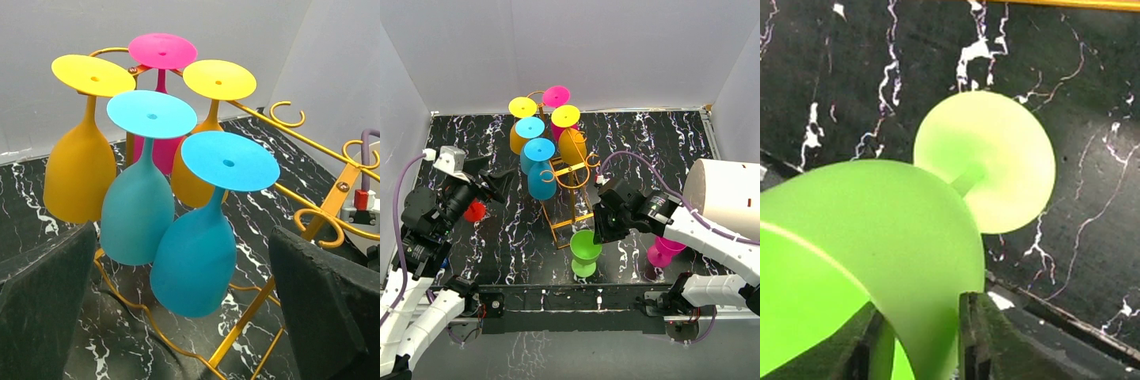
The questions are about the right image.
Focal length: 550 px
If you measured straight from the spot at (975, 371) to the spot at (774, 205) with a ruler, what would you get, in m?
About 0.067m.
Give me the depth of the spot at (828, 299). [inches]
About 7.3in.
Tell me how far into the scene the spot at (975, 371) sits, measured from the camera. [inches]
About 3.5in.
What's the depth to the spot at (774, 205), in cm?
About 12.9cm.
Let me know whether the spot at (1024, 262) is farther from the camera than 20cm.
Yep.
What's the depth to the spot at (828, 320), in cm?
About 18.5cm.
